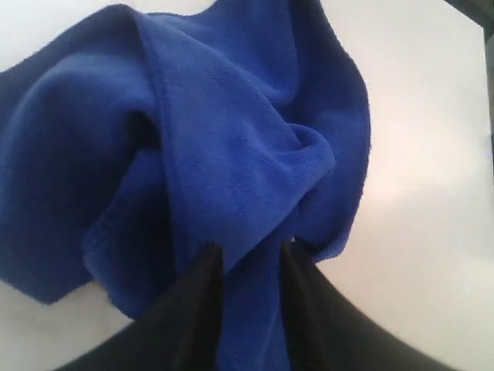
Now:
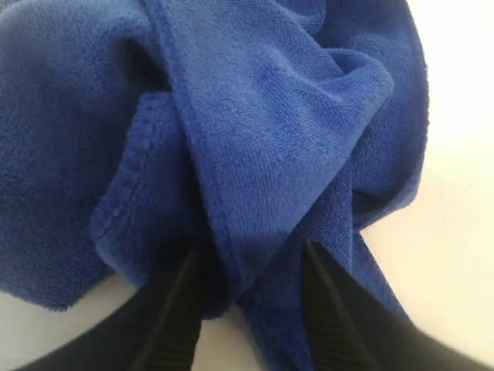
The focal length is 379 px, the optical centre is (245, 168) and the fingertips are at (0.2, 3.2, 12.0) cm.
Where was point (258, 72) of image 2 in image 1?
[231, 141]
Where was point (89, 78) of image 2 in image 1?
[104, 135]
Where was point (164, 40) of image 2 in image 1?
[164, 116]
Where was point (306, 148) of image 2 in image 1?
[256, 205]
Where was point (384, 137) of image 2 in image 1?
[327, 199]
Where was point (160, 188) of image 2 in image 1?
[140, 221]
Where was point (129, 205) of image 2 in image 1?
[114, 230]
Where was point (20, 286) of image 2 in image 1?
[20, 281]
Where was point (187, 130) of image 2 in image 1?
[168, 181]
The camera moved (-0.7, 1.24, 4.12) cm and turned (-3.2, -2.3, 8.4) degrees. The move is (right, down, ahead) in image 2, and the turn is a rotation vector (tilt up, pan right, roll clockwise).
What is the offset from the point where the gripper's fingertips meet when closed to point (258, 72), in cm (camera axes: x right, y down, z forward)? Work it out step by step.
Match in image 1: (231, 141)
Lens distortion: small
Without the rotation = (231, 141) rotated by (3.2, 2.3, -8.4) degrees = (241, 121)
Disparity in y = 121 - 72 = 49 px
Pixels from centre = 121 - 168 = -47 px
Depth = (focal length * move down - pixels from centre * move ahead) / disparity = (379 * 1.24 - (-47) * 4.12) / 49 = (469.96 - (-193.64)) / 49 = 663.6 / 49 = 13.5 cm
Right of the camera = (x - centre x) * depth / focal length = (258 - 245) * 13.5 / 379 = 0.5 cm
Down from the camera = (y - centre y) * depth / focal length = (72 - 168) * 13.5 / 379 = -3.4 cm
Offset = (right, down, depth) - fingertips = (0.5, -3.4, 13.5) - (0.2, 3.2, 12.0) = (0.3, -6.6, 1.5) cm
Between the fingers? no
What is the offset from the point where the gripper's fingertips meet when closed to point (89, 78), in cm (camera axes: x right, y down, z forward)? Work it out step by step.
Match in image 1: (104, 135)
Lens distortion: small
Without the rotation = (104, 135) rotated by (3.2, 2.3, -8.4) degrees = (116, 134)
Disparity in y = 134 - 78 = 56 px
Pixels from centre = 134 - 168 = -34 px
Depth = (focal length * move down - pixels from centre * move ahead) / disparity = (379 * 1.24 - (-34) * 4.12) / 56 = (469.96 - (-140.08)) / 56 = 610.04 / 56 = 10.9 cm
Right of the camera = (x - centre x) * depth / focal length = (89 - 245) * 10.9 / 379 = -4.5 cm
Down from the camera = (y - centre y) * depth / focal length = (78 - 168) * 10.9 / 379 = -2.6 cm
Offset = (right, down, depth) - fingertips = (-4.5, -2.6, 10.9) - (0.2, 3.2, 12.0) = (-4.7, -5.8, -1.1) cm
Between the fingers? no
